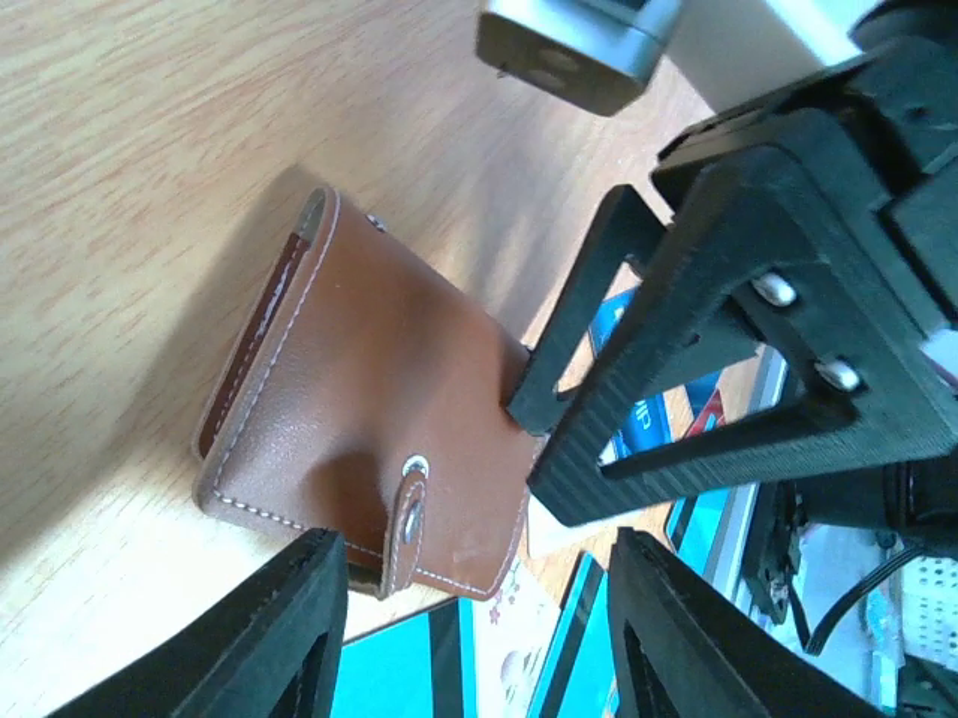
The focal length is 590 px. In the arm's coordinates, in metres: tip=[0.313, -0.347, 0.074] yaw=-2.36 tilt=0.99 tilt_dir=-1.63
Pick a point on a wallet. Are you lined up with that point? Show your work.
Wallet: at (357, 422)
Where the gripper would land if lowered straight down: (478, 561)
Gap right in the image ≈ 0.010 m (measured in the arm's xy plane; from this camera angle, the point appears left of the landing spot)
Gap up in the image ≈ 0.023 m
Image right, in the arm's axes = (cos(yaw), sin(yaw)) = (cos(-2.36), sin(-2.36)) = (-0.710, -0.704)
Image up, in the arm's axes = (-sin(yaw), cos(yaw)) = (0.704, -0.710)
Move = gap right × image right + gap up × image up = 0.010 × (-0.710, -0.704) + 0.023 × (0.704, -0.710) = (0.009, -0.023) m
Goal = tip + move = (0.313, -0.347) + (0.009, -0.023) = (0.322, -0.370) m
Length of the move = √(0.009² + (-0.023)²) = 0.025 m
Lined up (within 0.02 m)? 0.025 ≥ 0.02, so no
